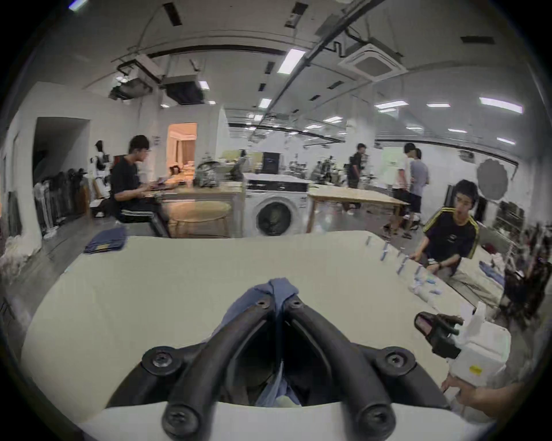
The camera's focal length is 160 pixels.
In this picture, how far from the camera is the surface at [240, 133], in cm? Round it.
Its depth is about 728 cm.
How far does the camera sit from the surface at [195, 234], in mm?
Approximately 2098 mm.
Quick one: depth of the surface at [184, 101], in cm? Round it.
Roughly 408 cm.
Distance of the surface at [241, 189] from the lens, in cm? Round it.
Around 143 cm.
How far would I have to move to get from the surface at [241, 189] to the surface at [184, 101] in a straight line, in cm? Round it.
That's roughly 549 cm.
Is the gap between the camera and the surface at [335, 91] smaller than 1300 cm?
Yes
